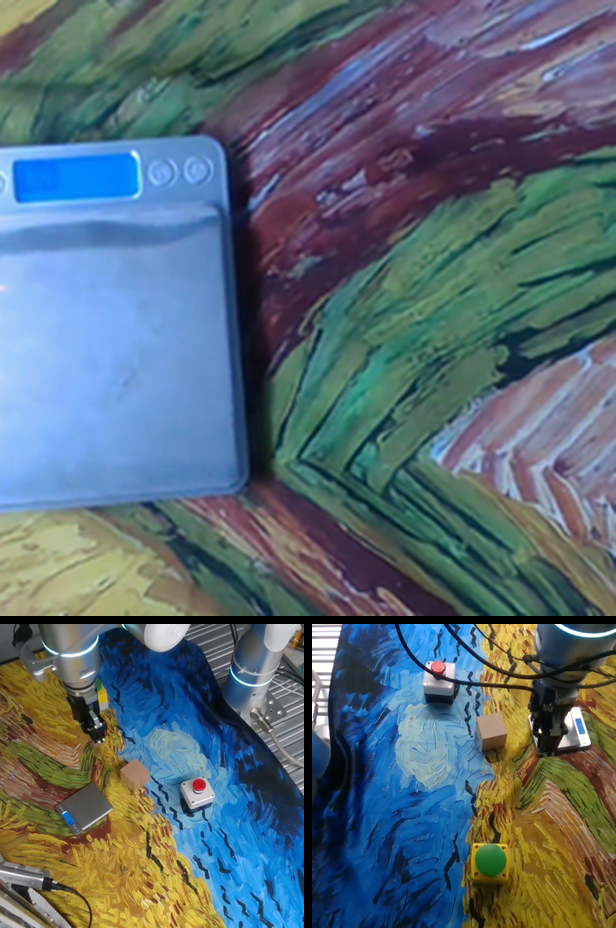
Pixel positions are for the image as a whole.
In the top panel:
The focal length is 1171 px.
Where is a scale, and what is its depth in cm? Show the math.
Location: (89, 318)
Edges: (73, 145), (100, 505)
Size in pixels = √((100 - 73)² + (505 - 145)²) = 361 px
Physical size ≈ 12.2 cm
Depth = focal length × physical size / size in pixels = 1171 × 12.2 / 361 = 39.6 cm
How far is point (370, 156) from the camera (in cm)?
40.6
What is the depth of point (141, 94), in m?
0.402
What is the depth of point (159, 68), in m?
0.404
